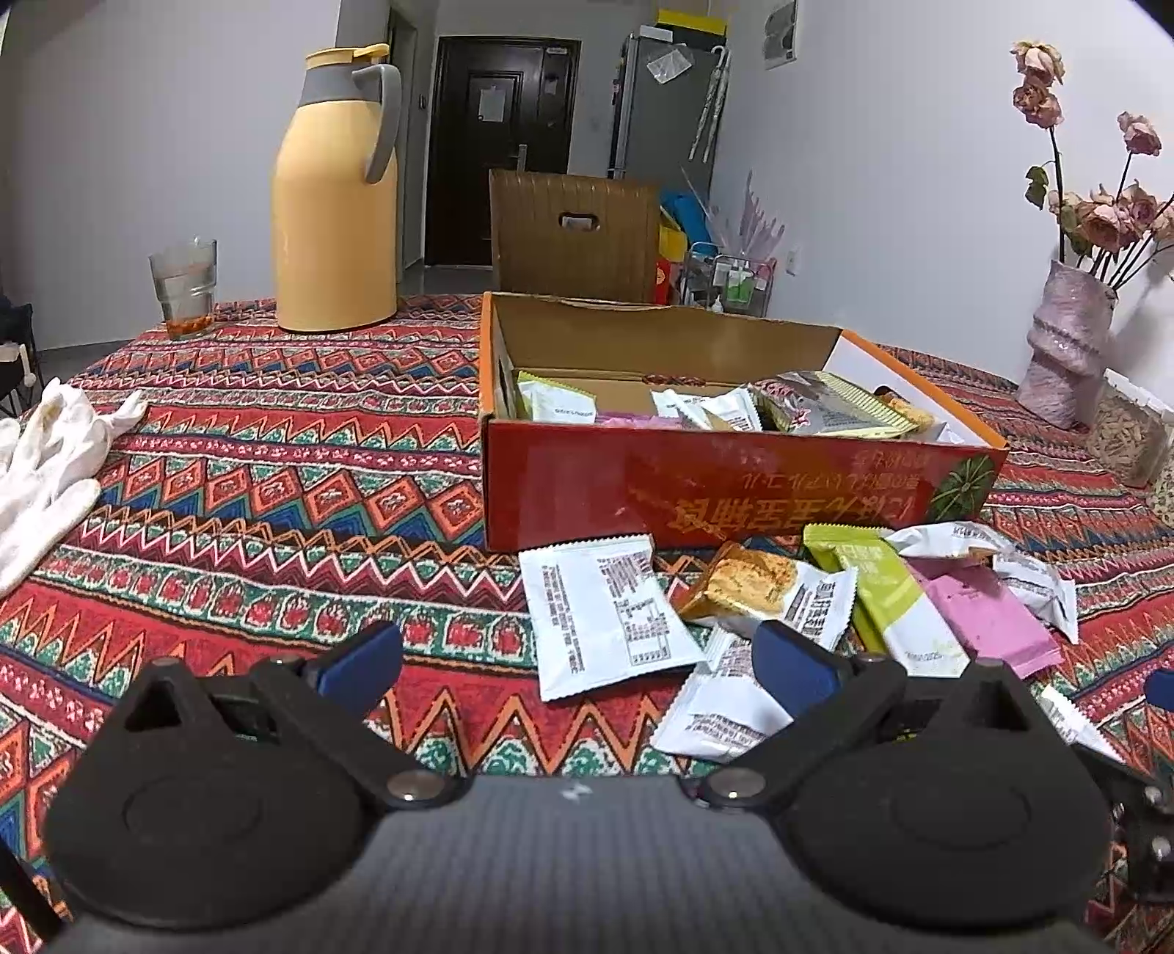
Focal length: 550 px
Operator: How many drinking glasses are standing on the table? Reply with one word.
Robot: One
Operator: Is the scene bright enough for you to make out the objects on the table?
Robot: Yes, the room is lit well enough to see them clearly.
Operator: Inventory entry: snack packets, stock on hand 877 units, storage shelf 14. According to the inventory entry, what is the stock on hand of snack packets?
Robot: 877 units
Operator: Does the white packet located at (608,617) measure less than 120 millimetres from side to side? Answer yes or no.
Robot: Yes.
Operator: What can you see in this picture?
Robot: Beyond your two gripper fingers is a table with a colourful patterned cloth, holding an open red and orange box, scattered wrapped packets, a yellow jug, a glass, white gloves and a vase of dried-looking pink flowers.
